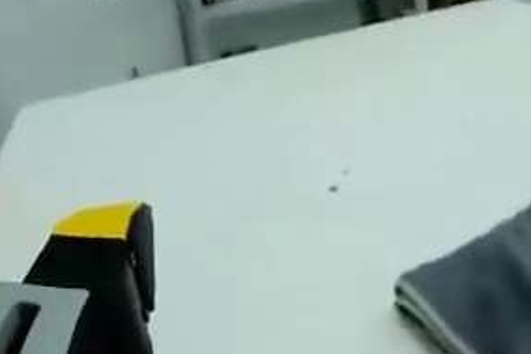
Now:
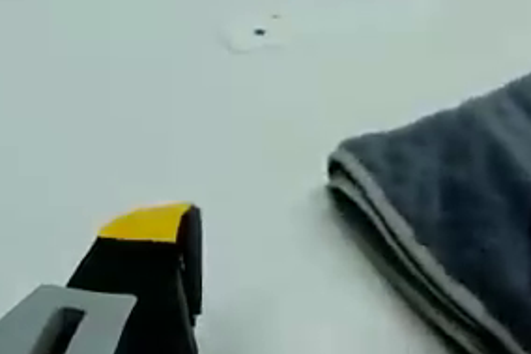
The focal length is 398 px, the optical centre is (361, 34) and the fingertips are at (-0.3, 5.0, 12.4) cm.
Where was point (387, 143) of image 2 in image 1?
[437, 269]
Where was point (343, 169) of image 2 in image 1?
[404, 293]
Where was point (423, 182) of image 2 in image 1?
[462, 294]
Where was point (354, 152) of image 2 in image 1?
[411, 280]
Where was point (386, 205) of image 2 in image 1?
[436, 313]
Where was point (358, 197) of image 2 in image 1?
[417, 311]
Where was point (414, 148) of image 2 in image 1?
[457, 270]
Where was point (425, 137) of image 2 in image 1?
[465, 260]
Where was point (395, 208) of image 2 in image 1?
[442, 315]
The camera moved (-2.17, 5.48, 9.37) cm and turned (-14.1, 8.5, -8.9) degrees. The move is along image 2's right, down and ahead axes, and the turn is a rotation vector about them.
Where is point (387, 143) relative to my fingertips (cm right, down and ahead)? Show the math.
Match in image 1: (437, 269)
Lens distortion: too large to triangulate
Estimated depth: about 20.3 cm
Right of the camera: about 1.4 cm
Down from the camera: about 5.7 cm
Offset = (right, down, depth) - fingertips = (1.4, 5.7, 20.3) - (-0.3, 5.0, 12.4) = (1.7, 0.7, 7.9) cm
Between the fingers? no
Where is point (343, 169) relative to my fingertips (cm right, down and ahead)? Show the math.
Match in image 1: (404, 293)
Lens distortion: too large to triangulate
Estimated depth: about 18.8 cm
Right of the camera: about -0.9 cm
Down from the camera: about 6.7 cm
Offset = (right, down, depth) - fingertips = (-0.9, 6.7, 18.8) - (-0.3, 5.0, 12.4) = (-0.6, 1.7, 6.4) cm
Between the fingers? no
